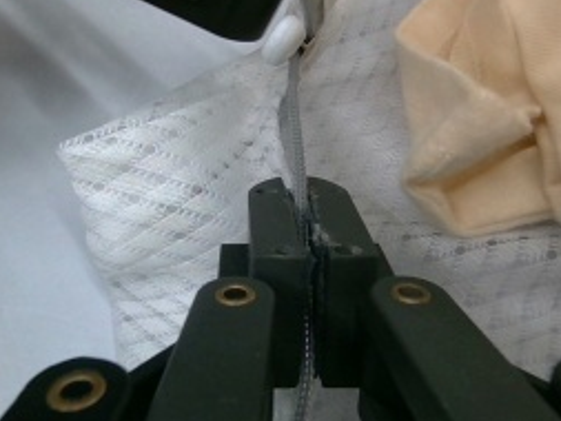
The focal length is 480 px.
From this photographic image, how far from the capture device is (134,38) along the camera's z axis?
6.31 inches

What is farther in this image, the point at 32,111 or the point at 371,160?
the point at 32,111

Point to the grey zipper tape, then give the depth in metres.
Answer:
(293, 125), 0.109 metres

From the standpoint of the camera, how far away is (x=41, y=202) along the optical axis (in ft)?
0.433

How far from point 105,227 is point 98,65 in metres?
0.067

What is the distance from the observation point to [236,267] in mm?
86

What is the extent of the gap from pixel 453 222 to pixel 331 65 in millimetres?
56

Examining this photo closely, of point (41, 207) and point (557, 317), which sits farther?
point (41, 207)

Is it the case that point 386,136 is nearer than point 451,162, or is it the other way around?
point 451,162

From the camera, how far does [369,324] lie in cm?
7.1

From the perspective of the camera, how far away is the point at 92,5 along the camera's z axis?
0.172 meters

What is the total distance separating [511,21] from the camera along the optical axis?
0.381ft

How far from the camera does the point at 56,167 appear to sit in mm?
137

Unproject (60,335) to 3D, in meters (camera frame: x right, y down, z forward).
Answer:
(-0.052, 0.030, 0.112)

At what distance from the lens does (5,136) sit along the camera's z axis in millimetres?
146

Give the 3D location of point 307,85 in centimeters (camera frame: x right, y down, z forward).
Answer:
(0.7, -3.4, 13.2)

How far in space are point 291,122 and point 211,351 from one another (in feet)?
0.211
